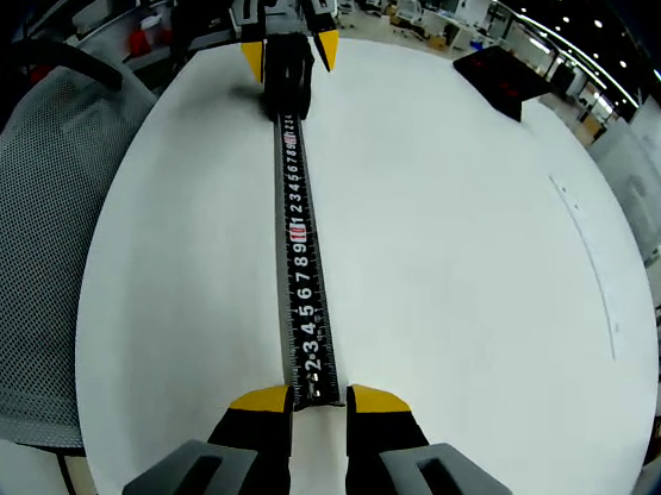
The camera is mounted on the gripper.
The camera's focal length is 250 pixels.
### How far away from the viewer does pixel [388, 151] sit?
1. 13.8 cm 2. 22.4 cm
2.

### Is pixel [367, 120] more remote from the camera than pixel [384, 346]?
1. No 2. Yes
2.

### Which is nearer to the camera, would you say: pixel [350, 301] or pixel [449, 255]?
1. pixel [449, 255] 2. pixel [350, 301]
2.

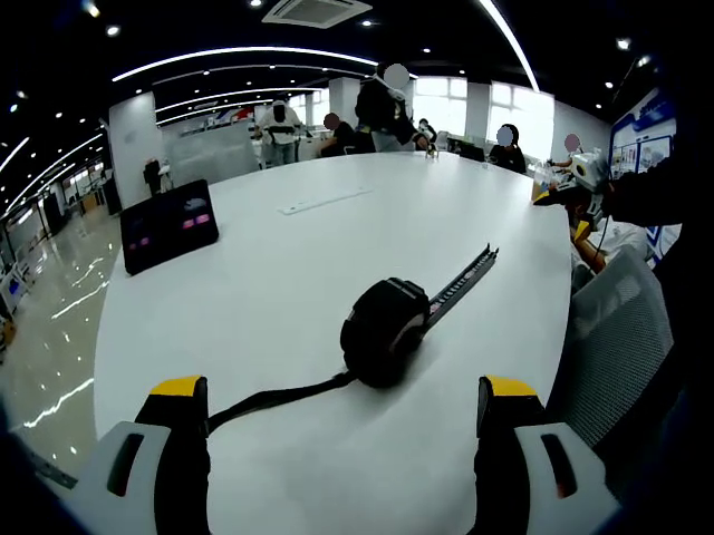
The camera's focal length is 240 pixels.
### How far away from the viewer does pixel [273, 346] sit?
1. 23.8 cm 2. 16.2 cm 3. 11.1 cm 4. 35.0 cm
1.

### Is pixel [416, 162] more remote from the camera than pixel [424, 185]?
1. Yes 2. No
1.

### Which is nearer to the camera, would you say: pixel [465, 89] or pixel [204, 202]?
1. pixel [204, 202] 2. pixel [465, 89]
1.

